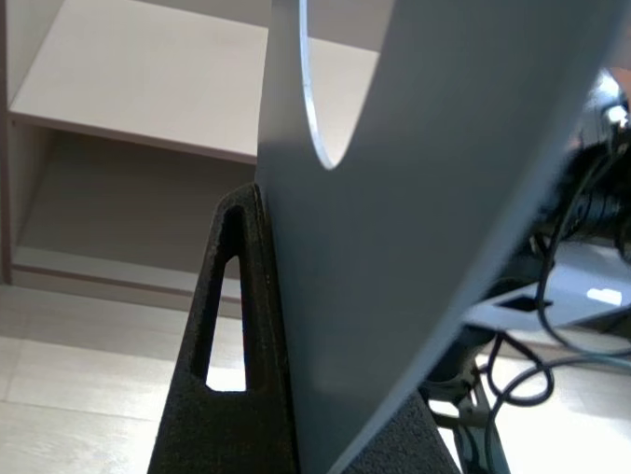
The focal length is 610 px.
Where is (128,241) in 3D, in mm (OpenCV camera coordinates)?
(-387, 10, 1200)

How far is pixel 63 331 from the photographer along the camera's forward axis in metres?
1.07

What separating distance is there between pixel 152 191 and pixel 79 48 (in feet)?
1.25

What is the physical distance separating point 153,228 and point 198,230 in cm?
9.9

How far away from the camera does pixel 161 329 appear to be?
3.752ft

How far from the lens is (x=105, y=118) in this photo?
3.016 ft

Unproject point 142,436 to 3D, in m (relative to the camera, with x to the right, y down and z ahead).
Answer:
(-0.295, 0.340, 0.989)

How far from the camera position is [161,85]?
1031mm

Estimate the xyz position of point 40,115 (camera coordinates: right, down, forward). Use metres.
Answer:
(-0.421, -0.187, 0.868)

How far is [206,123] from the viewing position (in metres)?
0.99

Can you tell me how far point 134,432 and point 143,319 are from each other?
0.24 m

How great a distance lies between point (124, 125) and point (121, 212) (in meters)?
0.37

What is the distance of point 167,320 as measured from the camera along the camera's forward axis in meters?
1.16

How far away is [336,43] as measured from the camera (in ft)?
4.34

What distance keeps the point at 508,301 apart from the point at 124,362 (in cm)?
79.3

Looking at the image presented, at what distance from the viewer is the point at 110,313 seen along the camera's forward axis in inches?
44.53

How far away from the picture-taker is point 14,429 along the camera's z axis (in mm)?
915

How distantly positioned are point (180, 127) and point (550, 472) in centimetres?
93.2
